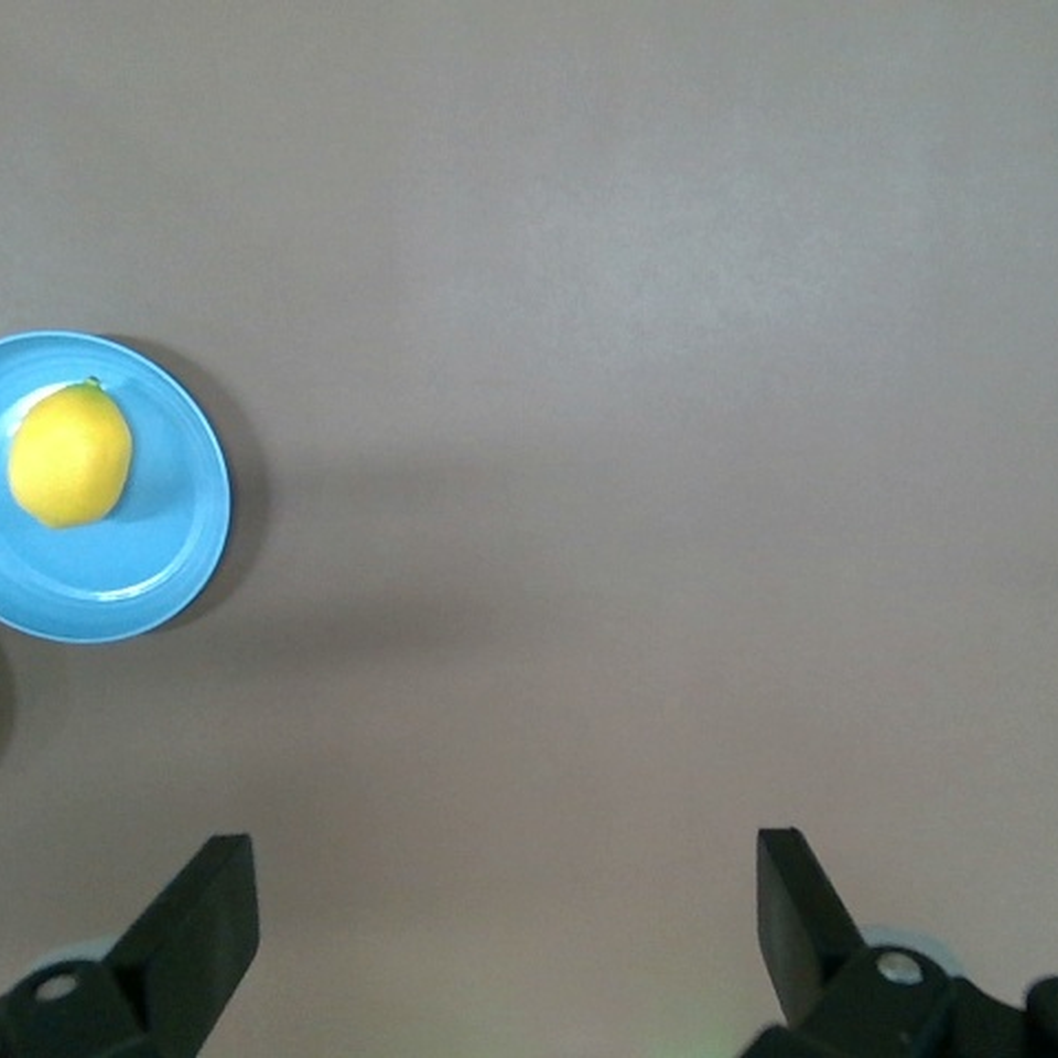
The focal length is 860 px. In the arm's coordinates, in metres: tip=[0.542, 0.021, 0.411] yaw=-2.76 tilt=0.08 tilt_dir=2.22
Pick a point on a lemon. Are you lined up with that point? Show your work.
Lemon: pixel (71, 457)
Where the gripper would land: (529, 502)
Error right in the image ≈ -0.264 m
Error up in the image ≈ 0.042 m
Image right, in the arm's axes = (cos(yaw), sin(yaw)) = (cos(-2.76), sin(-2.76)) = (-0.928, -0.372)
Image up, in the arm's axes = (-sin(yaw), cos(yaw)) = (0.372, -0.928)
Move = error right · image right + error up · image up = -0.264 · (-0.928, -0.372) + 0.042 · (0.372, -0.928) = (0.261, 0.059) m
Goal = tip + move = (0.542, 0.021) + (0.261, 0.059) = (0.803, 0.080) m
Length of the move = √(0.261² + 0.059²) = 0.268 m
Lined up (within 0.02 m)? 0.268 ≥ 0.02, so no
